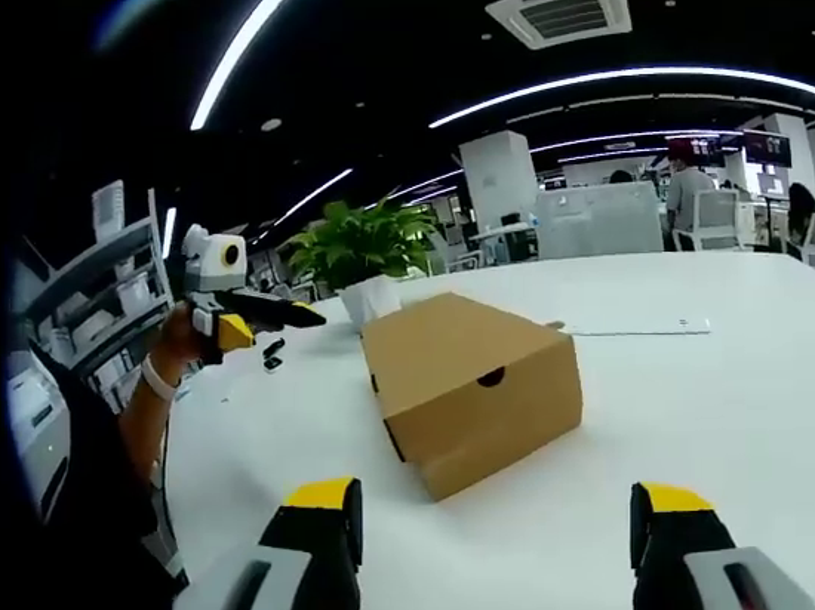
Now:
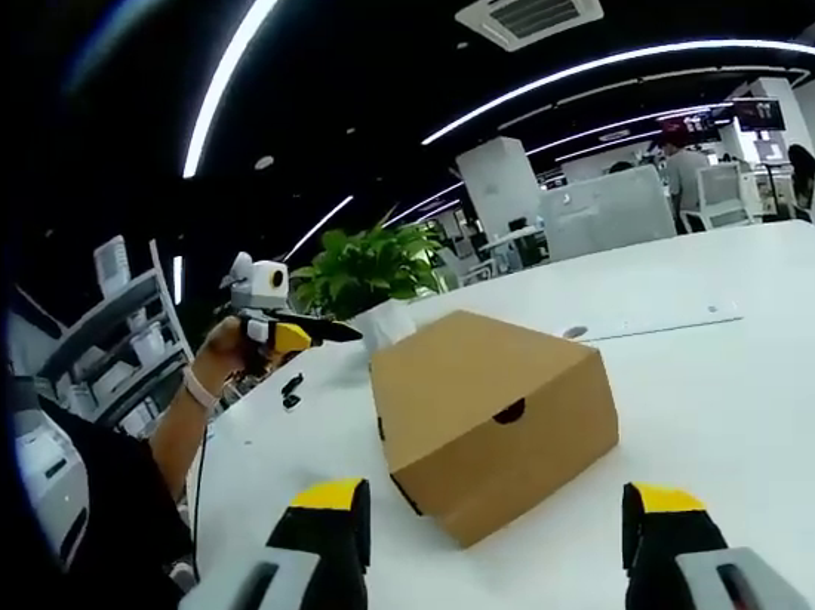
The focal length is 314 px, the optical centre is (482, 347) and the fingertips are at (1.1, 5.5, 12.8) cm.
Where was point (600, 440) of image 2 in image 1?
[566, 417]
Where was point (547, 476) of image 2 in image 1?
[518, 442]
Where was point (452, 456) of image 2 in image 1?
[439, 409]
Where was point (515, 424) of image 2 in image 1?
[495, 388]
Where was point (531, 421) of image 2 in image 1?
[508, 388]
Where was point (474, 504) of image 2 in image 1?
[453, 457]
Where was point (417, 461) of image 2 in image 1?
[409, 409]
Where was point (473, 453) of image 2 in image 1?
[457, 409]
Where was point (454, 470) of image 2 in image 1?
[439, 421]
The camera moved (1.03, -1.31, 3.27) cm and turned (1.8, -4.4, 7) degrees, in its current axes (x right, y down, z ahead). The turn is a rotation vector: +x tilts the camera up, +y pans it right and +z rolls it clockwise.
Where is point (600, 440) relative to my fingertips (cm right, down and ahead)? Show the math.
Match in image 1: (566, 417)
Lens distortion: too large to triangulate
Depth by eye ≈ 22.4 cm
Right of the camera ≈ 9.2 cm
Down from the camera ≈ 7.2 cm
From the fingertips = (right, down, depth) − fingertips = (9.2, 7.2, 22.4) − (1.1, 5.5, 12.8) = (8.1, 1.7, 9.6) cm
Would closing now pinch that exact spot? no
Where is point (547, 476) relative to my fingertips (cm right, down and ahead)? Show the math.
Match in image 1: (518, 442)
Lens distortion: too large to triangulate
Depth by eye ≈ 21.0 cm
Right of the camera ≈ 4.7 cm
Down from the camera ≈ 9.3 cm
From the fingertips = (right, down, depth) − fingertips = (4.7, 9.3, 21.0) − (1.1, 5.5, 12.8) = (3.6, 3.8, 8.2) cm
Would closing now pinch that exact spot? no
